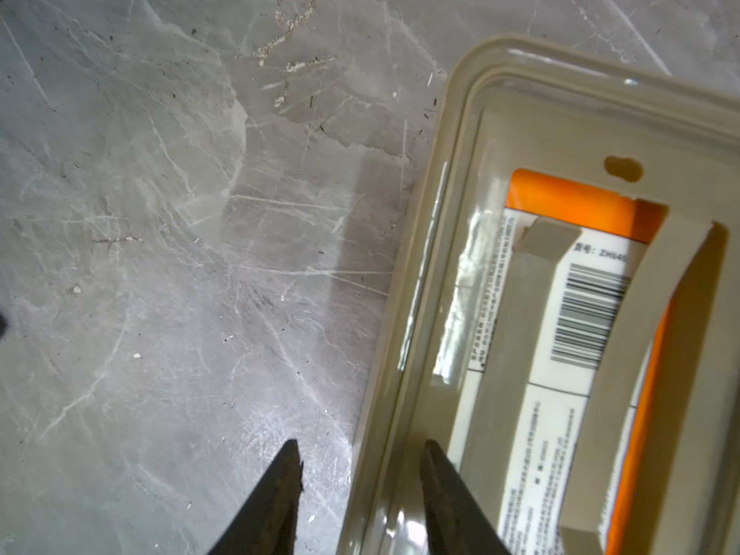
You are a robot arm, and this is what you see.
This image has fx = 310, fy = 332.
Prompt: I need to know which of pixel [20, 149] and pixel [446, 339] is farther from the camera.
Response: pixel [20, 149]

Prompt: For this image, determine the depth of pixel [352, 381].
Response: 189 mm

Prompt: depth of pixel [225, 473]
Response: 184 mm

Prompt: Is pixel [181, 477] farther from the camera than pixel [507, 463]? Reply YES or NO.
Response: YES

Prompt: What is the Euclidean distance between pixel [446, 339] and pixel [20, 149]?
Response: 250 mm

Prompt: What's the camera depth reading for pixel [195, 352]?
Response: 180 mm

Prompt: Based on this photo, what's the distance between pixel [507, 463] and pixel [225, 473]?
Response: 160 mm

